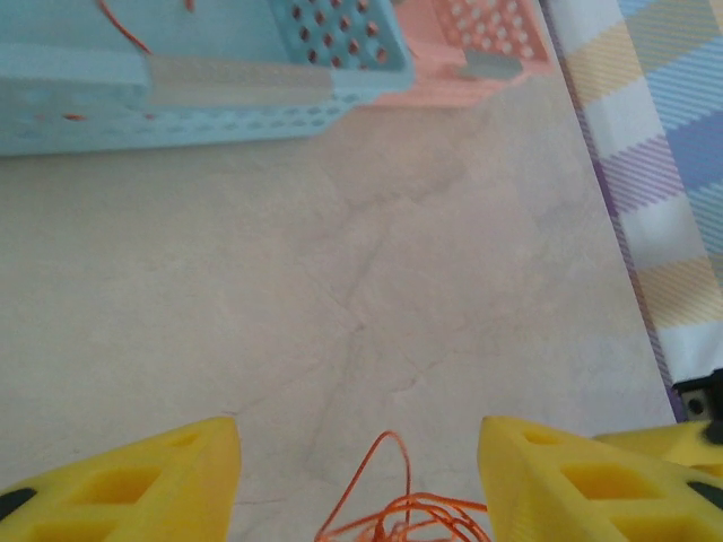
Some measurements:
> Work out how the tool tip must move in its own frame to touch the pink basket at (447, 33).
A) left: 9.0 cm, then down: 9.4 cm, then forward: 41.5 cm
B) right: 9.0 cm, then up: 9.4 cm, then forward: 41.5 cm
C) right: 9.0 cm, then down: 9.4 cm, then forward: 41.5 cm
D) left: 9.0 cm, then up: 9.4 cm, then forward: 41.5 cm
B
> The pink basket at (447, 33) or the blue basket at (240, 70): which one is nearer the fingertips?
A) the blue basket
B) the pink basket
A
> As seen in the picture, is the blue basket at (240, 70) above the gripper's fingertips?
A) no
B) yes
B
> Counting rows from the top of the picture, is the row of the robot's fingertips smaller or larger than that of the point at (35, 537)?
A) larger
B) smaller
B
